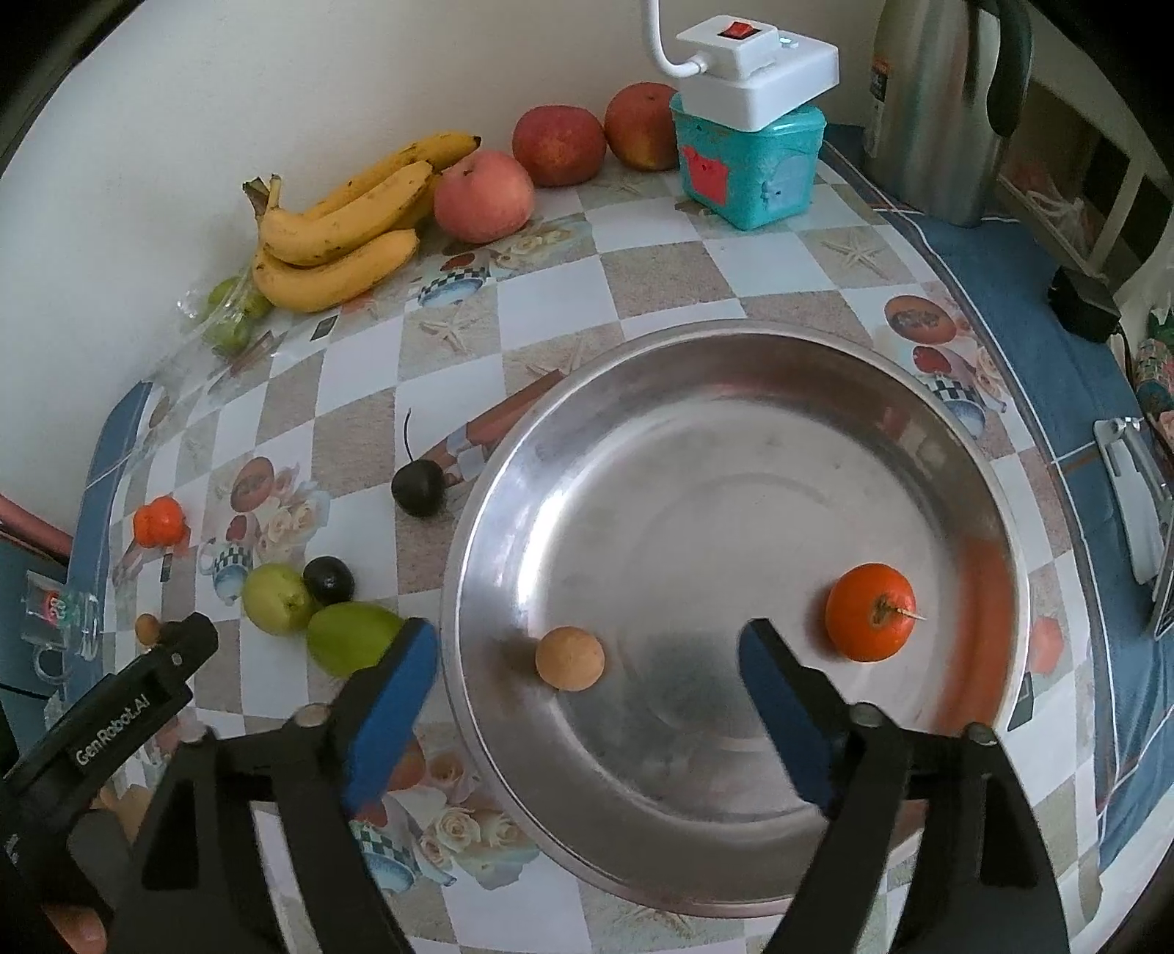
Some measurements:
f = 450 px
Which side edge of the image does the small orange citrus fruit @ x=870, y=611 manage to be nearer to than the dark plum, right or left? right
To slide the small tan round fruit @ x=569, y=657 toward the dark plum, which way do I push it, right or left, from the camera's view? left
Which edge should a side-to-side scan start from, left or right, if the small orange citrus fruit @ x=870, y=611 is meant to come after the small tan round fruit @ x=569, y=657? left
